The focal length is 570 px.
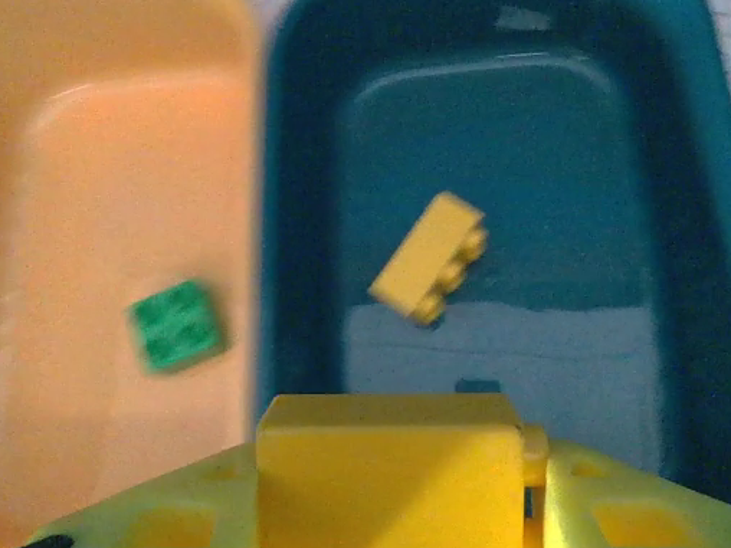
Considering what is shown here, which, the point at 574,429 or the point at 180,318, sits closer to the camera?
the point at 574,429

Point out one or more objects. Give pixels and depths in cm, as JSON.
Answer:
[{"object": "yellow lego", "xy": [383, 468], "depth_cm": 7.4}, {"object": "orange-yellow container", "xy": [78, 101], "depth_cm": 30.2}, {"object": "green lego", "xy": [176, 325], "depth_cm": 24.8}]

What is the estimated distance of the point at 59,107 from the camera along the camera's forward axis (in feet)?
0.994

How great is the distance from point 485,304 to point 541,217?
0.153ft

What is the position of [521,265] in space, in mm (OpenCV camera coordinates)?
(68, -4, 244)

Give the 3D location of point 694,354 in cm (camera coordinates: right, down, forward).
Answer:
(12.5, 3.1, 20.6)

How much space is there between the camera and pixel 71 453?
259 millimetres

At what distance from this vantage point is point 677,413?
0.216 meters

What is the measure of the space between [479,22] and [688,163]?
0.110 meters

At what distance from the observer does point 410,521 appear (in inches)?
2.92

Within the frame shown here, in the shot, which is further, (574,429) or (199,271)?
(199,271)

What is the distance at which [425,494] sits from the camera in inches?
2.91

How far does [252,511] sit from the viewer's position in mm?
70

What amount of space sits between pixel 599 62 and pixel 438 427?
236 millimetres

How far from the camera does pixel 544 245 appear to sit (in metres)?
0.244

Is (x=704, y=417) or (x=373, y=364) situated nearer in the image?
(x=704, y=417)

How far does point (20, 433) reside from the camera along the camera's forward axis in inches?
10.45

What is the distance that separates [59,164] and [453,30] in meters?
0.209
